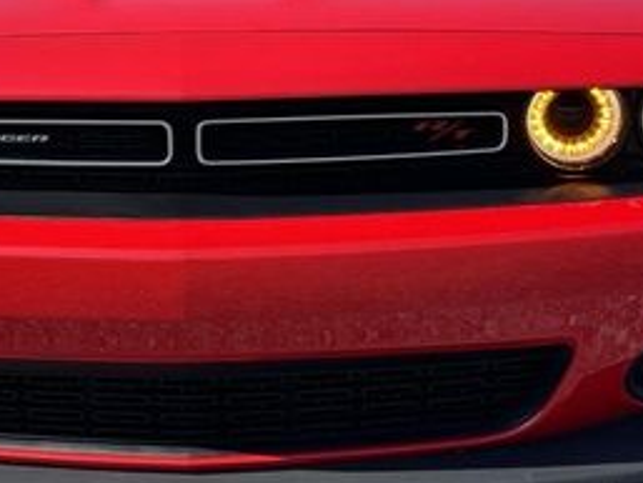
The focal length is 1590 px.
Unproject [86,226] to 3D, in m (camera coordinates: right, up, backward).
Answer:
(-0.35, 0.02, -2.36)

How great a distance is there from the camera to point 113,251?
2315 mm

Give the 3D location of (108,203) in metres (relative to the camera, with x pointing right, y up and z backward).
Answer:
(-0.32, 0.06, -2.39)

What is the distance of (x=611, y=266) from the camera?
2430 millimetres

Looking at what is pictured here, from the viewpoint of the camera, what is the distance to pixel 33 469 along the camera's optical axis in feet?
8.15

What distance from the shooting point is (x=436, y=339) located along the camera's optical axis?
2.42 m

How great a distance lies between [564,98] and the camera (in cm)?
249

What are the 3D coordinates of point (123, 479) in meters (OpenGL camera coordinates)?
(-0.30, -0.36, -2.47)

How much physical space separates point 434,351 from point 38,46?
76 cm

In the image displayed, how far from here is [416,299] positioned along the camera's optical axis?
2.37 metres

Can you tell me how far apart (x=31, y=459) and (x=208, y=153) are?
1.82ft

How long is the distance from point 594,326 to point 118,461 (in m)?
0.76

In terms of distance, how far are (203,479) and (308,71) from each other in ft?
2.14

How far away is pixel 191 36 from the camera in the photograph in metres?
2.38

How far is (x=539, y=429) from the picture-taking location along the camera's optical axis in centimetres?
259

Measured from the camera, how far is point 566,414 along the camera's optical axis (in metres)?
2.58

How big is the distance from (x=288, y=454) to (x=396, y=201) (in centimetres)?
44

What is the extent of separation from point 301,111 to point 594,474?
744 millimetres
